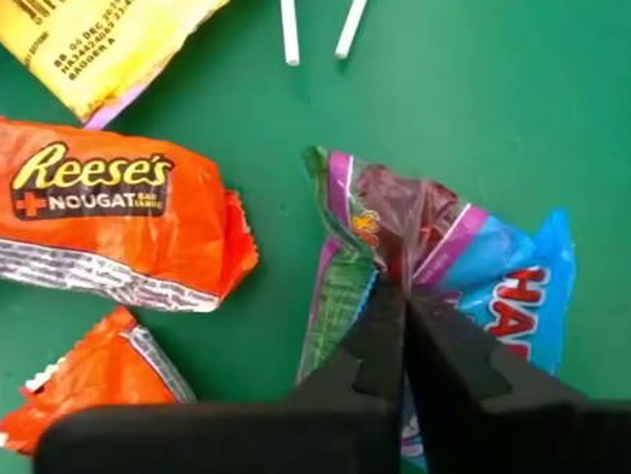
Q: Please estimate how far the surface at column 574, row 139 lies from the blue-and-purple wrapper at column 470, row 268. Answer in m. A rough figure will do. Answer in JSON.
A: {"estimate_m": 0.05}
Q: Give me the depth of the surface at column 231, row 372. Answer in m. A rough figure will do. Answer in JSON.
A: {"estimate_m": 0.12}
Q: Estimate the camera's range to the surface at column 604, row 87. Answer in m. A rough figure will do. Answer in JSON.
A: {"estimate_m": 0.12}
Q: Distance of the surface at column 574, row 139 from the lens in m? A rough figure will do. Answer in JSON.
A: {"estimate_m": 0.12}
Q: What's the range from the camera to the blue-and-purple wrapper at column 470, row 268 in m? A rough figure will do. Answer in JSON.
A: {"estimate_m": 0.10}
